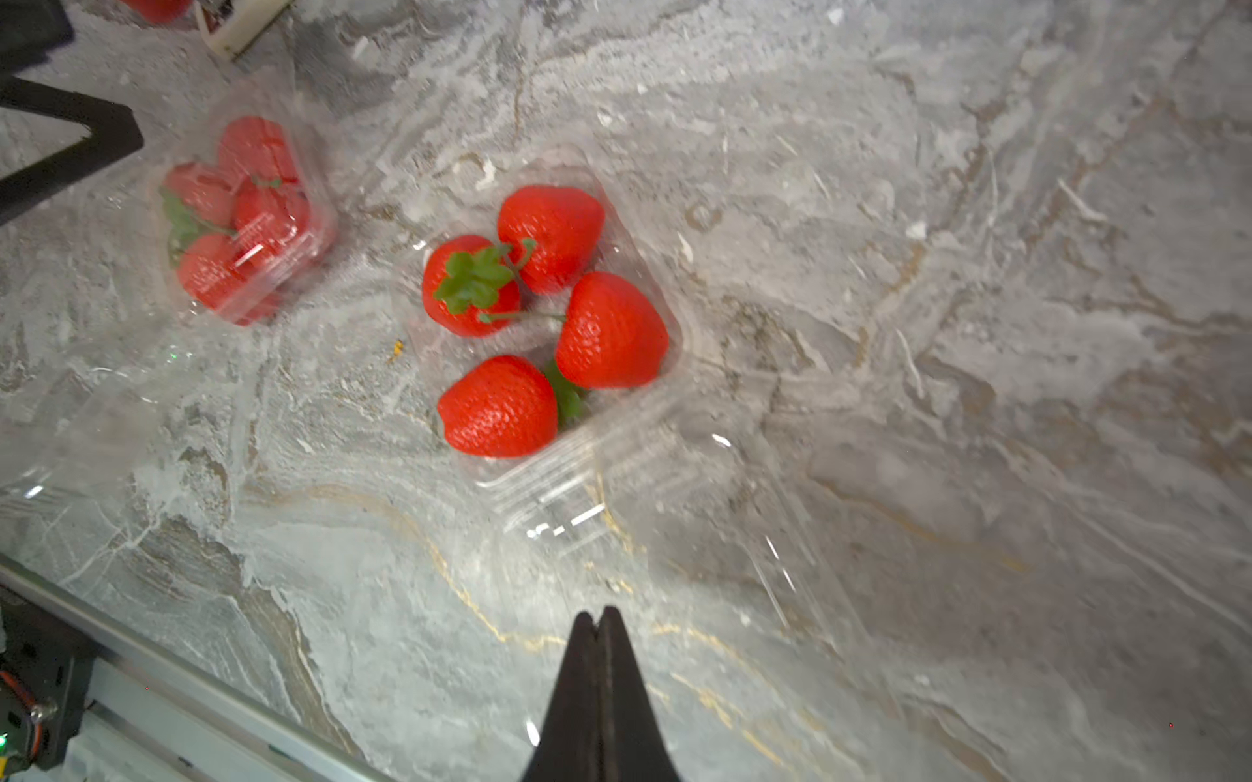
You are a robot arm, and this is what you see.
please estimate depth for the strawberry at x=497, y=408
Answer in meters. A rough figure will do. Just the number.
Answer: 0.16
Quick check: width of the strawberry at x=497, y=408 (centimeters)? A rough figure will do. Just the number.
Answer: 4
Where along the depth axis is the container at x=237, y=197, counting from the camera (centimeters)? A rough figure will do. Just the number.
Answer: 22
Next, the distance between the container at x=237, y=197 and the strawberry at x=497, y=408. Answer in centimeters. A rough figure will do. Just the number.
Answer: 18
